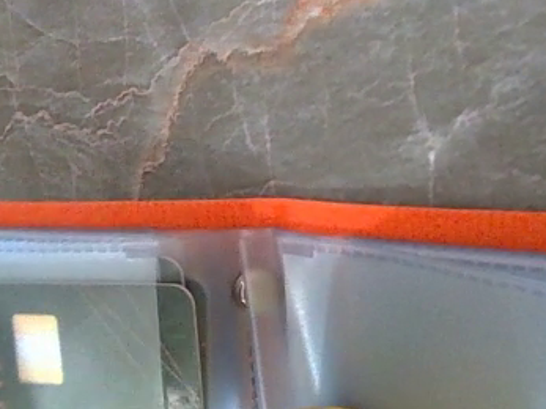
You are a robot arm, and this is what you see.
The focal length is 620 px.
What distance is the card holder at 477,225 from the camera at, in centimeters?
Along the camera's viewing axis, the card holder at 477,225 is 7.9 cm out.
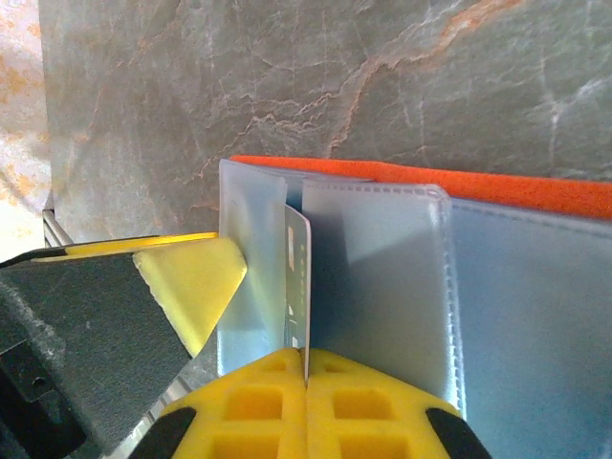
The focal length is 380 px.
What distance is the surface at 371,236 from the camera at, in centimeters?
Along the camera's viewing axis, the surface at 371,236 is 8.1 cm out.
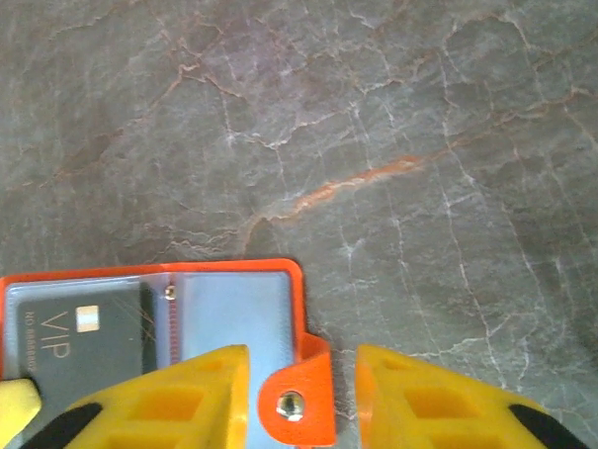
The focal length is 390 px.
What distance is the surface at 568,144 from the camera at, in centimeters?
Along the camera's viewing axis, the surface at 568,144 is 11.3 cm out.
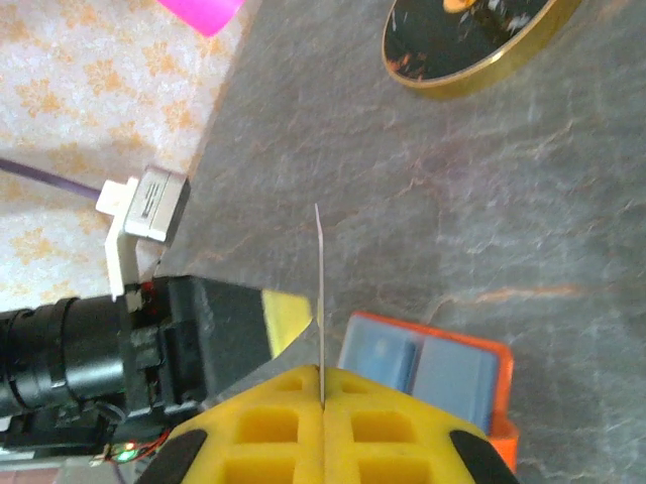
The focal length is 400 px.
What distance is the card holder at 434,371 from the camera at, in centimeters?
Along the camera's viewing axis, the card holder at 434,371 is 21.4 cm out.
